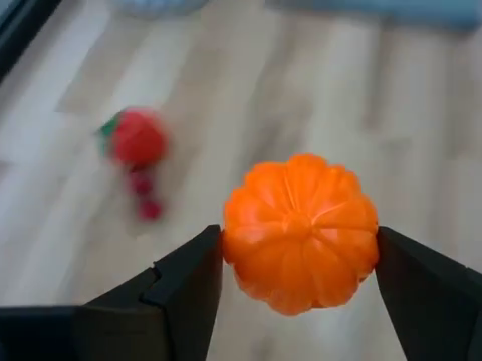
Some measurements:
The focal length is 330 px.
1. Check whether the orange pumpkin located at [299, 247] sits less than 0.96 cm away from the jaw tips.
no
